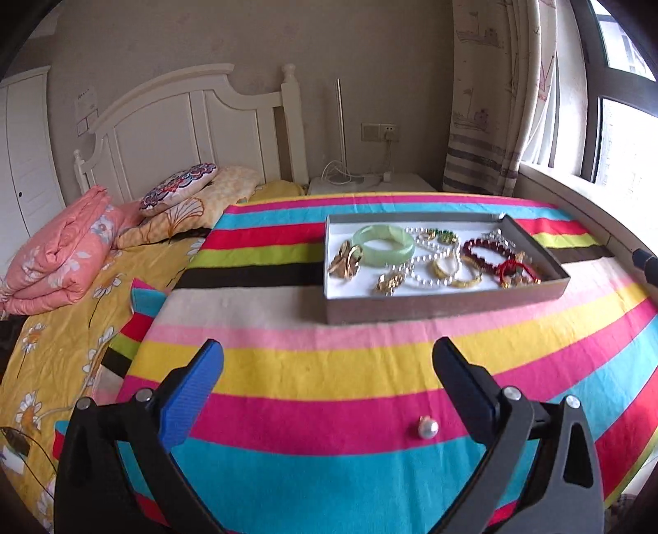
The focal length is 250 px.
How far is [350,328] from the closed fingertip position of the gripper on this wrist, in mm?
92

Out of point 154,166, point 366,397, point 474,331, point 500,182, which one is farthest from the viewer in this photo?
point 154,166

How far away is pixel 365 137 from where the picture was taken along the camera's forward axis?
103.4 centimetres

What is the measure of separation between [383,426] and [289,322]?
0.126m

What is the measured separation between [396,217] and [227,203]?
26.72 inches

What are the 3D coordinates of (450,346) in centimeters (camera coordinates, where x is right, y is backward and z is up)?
(5.1, -9.4, -3.2)

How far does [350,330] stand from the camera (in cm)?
21.7

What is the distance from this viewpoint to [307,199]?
0.482 meters

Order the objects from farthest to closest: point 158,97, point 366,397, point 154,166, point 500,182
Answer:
point 154,166 > point 158,97 > point 500,182 > point 366,397

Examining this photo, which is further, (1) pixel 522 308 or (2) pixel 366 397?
(1) pixel 522 308

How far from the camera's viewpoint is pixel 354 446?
136 millimetres

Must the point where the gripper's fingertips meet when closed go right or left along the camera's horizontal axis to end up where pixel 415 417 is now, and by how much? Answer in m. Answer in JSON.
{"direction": "right", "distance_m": 0.061}

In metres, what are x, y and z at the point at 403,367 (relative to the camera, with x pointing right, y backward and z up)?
(0.059, -0.183, -0.076)

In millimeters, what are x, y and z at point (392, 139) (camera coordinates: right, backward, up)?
(295, -1038, 603)

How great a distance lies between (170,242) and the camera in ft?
2.523

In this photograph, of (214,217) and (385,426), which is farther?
(214,217)

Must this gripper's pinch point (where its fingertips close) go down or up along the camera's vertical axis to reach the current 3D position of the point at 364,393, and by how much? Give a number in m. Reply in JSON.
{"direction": "down", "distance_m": 0.055}

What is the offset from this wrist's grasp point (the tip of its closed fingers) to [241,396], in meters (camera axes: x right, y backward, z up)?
(-0.066, -0.039, -0.062)

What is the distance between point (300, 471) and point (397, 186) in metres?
0.995

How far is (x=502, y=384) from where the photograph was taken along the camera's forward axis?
15.2 cm

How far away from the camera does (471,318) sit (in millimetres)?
213

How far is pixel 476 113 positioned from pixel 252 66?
949mm

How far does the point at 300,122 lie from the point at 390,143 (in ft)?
1.387

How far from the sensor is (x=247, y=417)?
15.5cm

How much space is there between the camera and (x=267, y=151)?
1.041 metres

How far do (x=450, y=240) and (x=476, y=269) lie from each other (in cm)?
6.1

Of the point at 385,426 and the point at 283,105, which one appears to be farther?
the point at 283,105
